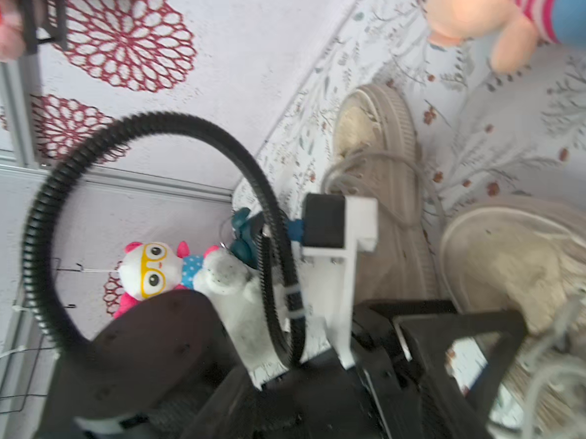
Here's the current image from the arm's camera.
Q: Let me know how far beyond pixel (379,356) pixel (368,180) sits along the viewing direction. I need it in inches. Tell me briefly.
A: I'd say 5.2 inches.
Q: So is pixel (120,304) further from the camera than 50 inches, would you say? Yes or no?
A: no
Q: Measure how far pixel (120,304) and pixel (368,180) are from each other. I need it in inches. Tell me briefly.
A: Looks like 24.6 inches.
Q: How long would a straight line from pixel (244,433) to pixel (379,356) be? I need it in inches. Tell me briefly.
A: Straight line: 3.3 inches.
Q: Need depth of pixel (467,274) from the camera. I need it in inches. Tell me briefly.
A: Pixel (467,274) sits about 8.3 inches away.
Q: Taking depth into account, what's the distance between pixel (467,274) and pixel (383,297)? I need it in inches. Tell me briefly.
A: I get 2.8 inches.
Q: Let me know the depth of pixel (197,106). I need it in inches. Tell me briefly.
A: Depth: 27.0 inches.
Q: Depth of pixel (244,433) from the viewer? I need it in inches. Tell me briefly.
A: Pixel (244,433) sits about 3.9 inches away.
